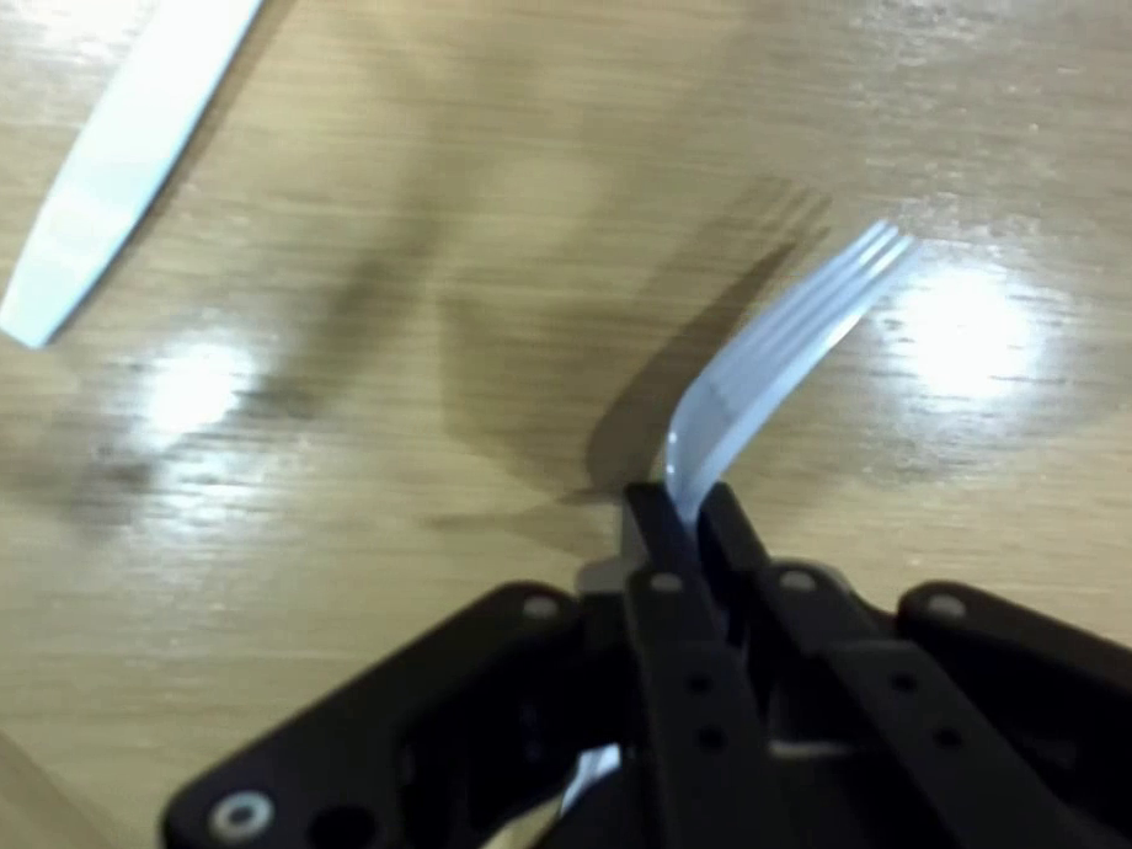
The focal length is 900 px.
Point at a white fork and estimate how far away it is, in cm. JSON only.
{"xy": [791, 334], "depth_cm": 15.5}
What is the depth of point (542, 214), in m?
0.146
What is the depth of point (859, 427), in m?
0.164
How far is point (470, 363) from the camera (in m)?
0.154
